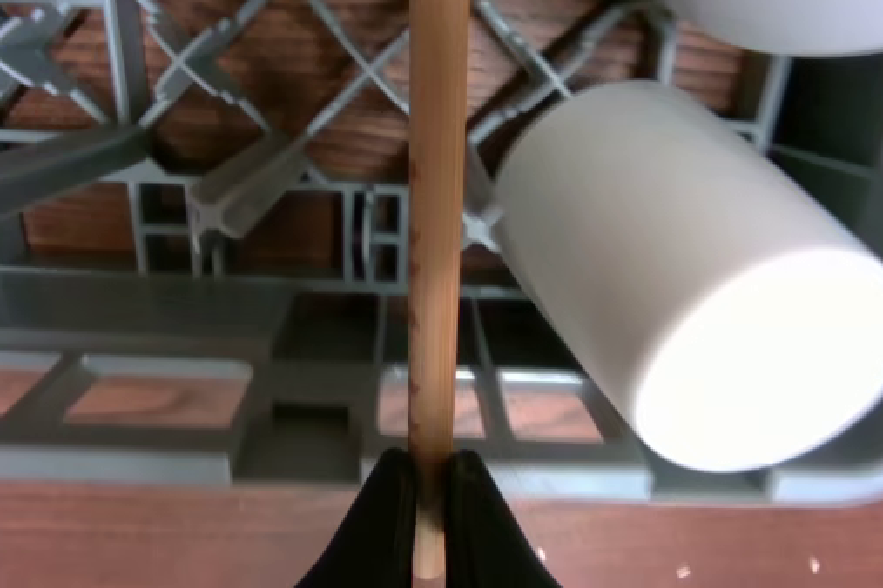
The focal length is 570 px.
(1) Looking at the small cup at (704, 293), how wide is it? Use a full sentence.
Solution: The width of the small cup at (704, 293) is 2.3 inches.
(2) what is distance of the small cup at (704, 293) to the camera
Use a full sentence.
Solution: The small cup at (704, 293) appears at a camera distance of 4.1 inches.
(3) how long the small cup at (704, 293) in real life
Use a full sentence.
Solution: Lengthwise, the small cup at (704, 293) comes in at around 4.1 inches.
